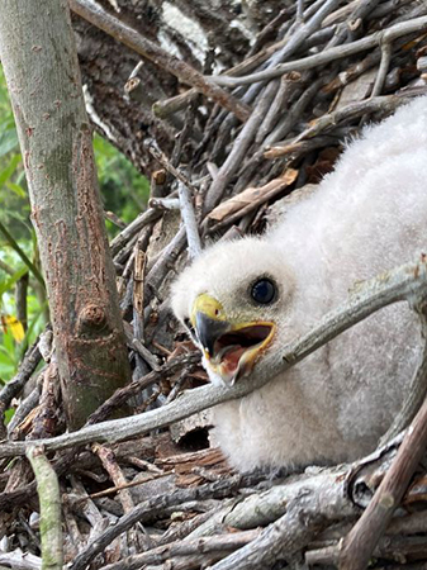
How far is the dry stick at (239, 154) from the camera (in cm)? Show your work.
Endpoints: (278, 81), (203, 213)
True size ≈ 9.0 cm
Size in pixels = √((278 − 203)² + (213 − 81)²) = 152 px
Focal length ≈ 1290 px
Depth = focal length × true size ÷ size in pixels = 1290 × 9.0 ÷ 152 = 76.4 cm
